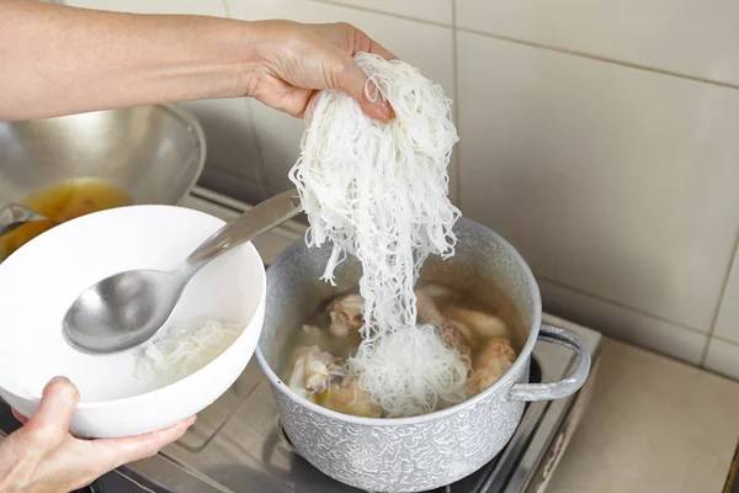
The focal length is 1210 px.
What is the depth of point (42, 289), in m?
0.925
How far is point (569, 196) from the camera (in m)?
0.989
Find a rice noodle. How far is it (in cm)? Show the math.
Location: (386, 223)
Edge pixels: (366, 53), (408, 413)
Size in pixels = √((408 − 366)² + (413 − 53)²) = 362 px
Actual size ≈ 26.2 cm
Depth = focal length × actual size ÷ size in pixels = 1210 × 26.2 ÷ 362 = 87.6 cm
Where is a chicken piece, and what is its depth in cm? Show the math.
Location: (349, 399)
Edge pixels: (317, 396), (381, 409)
Size in pixels = √((381 − 317)² + (409 − 396)²) = 65 px
Actual size ≈ 5.0 cm
Depth = focal length × actual size ÷ size in pixels = 1210 × 5.0 ÷ 65 = 93.1 cm
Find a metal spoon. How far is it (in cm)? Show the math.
Location: (159, 291)
Edge pixels: (70, 343), (297, 197)
Size in pixels = √((297 − 70)² + (343 − 197)²) = 270 px
Actual size ≈ 20.7 cm
Depth = focal length × actual size ÷ size in pixels = 1210 × 20.7 ÷ 270 = 92.8 cm
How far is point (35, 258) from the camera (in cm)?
93.0
